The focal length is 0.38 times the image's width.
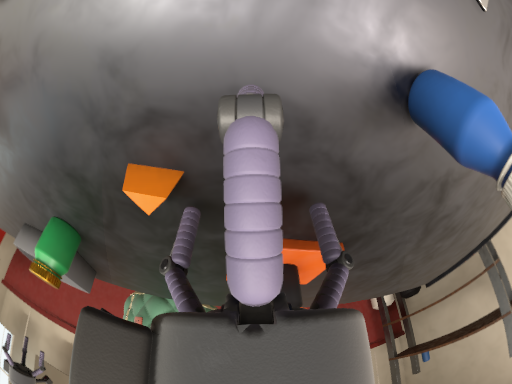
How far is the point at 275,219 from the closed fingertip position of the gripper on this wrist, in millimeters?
92

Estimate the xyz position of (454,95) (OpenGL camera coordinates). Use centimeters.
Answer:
(11.0, 5.3, -5.8)

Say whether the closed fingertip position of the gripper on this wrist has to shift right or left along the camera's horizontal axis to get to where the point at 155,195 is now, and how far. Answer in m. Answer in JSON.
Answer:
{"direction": "left", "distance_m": 0.069}

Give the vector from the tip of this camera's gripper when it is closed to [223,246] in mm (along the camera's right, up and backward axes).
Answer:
(-36, -71, -87)

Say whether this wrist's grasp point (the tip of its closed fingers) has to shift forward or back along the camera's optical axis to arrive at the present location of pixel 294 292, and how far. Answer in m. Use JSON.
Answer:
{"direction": "forward", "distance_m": 0.065}

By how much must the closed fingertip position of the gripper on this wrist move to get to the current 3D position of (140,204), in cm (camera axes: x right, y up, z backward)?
(-8.5, -1.7, 0.3)

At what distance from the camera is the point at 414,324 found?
2098mm

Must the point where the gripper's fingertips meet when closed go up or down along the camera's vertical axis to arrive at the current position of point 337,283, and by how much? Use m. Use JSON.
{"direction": "down", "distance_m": 0.060}

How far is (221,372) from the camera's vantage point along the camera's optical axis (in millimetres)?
27

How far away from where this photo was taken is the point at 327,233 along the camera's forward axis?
0.415ft

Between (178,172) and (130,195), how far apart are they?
0.04 metres

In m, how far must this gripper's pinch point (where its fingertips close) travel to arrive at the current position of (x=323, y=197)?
0.07

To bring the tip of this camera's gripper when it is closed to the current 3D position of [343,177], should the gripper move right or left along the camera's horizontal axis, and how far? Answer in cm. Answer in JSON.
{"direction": "right", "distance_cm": 7.4}

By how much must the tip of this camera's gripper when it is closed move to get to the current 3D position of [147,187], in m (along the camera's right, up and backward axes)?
(-0.077, -0.004, 0.006)

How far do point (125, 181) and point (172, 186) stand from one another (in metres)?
0.04

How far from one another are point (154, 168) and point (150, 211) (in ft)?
0.11

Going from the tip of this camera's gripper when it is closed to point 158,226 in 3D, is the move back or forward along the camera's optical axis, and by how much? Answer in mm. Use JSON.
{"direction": "forward", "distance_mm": 60}

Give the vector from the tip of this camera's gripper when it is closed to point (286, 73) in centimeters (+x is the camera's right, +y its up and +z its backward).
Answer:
(1.9, 5.9, 3.7)

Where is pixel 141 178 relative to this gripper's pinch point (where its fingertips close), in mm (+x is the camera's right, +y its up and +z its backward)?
(-84, 2, 3)

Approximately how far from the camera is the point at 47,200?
0.16 metres
